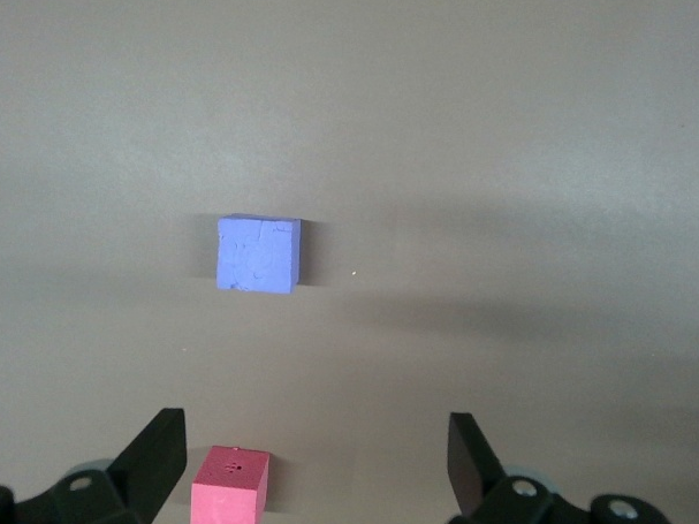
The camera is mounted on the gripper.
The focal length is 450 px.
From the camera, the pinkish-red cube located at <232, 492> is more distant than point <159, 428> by 26.4 cm.
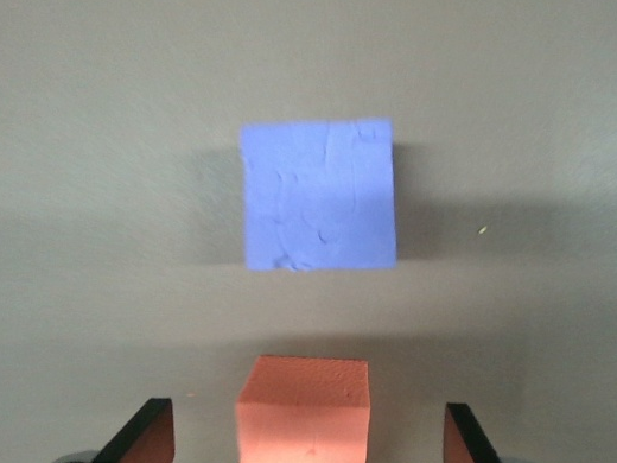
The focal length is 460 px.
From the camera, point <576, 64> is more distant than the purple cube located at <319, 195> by 4.1 cm.
